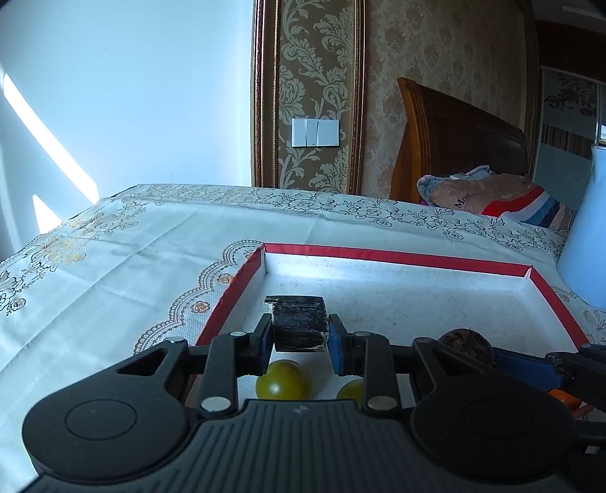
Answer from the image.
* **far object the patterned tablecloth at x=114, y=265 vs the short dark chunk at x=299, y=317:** the patterned tablecloth
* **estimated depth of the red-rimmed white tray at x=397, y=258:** 27.4 cm
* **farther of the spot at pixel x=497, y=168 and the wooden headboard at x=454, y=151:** the spot at pixel x=497, y=168
